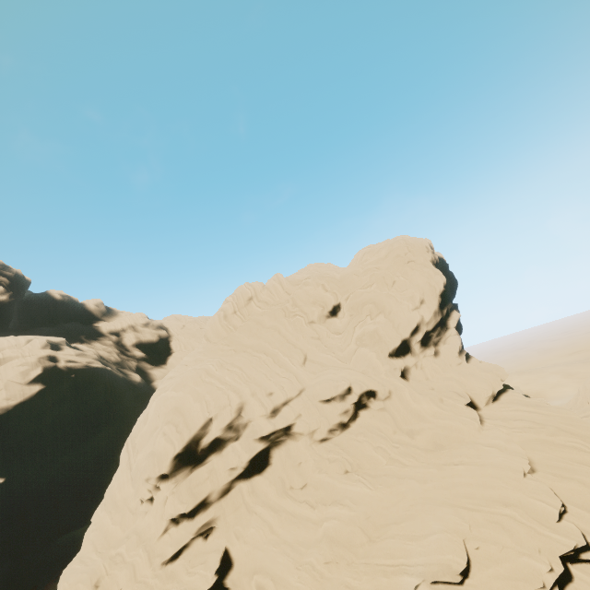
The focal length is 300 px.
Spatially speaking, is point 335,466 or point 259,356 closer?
point 335,466

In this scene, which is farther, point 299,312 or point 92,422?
point 92,422

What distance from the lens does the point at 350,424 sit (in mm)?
29016

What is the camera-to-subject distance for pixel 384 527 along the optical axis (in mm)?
21391

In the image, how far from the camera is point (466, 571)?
17391mm

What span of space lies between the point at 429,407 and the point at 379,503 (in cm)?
930

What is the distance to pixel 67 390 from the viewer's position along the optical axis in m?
57.0

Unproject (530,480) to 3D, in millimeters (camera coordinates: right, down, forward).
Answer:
(16094, 12692, 20156)

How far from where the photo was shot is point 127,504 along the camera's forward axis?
31.9 meters

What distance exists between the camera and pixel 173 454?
27031 millimetres

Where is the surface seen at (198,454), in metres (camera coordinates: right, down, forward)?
(-9.07, 14.97, 27.77)

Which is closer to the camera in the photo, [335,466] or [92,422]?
[335,466]

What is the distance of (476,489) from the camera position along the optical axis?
67.9 ft

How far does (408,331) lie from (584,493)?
53.7 ft

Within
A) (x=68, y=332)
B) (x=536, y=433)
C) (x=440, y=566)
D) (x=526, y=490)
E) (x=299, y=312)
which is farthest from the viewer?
(x=68, y=332)

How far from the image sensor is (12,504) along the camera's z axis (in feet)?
147

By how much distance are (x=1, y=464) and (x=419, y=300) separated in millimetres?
65276

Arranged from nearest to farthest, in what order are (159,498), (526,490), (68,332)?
1. (526,490)
2. (159,498)
3. (68,332)

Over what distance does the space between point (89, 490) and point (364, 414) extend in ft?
182

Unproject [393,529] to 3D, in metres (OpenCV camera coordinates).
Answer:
(6.92, 16.54, 20.80)

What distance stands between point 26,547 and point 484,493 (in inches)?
2509

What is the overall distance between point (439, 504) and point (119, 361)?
80837 millimetres

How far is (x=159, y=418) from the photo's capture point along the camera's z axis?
3019cm
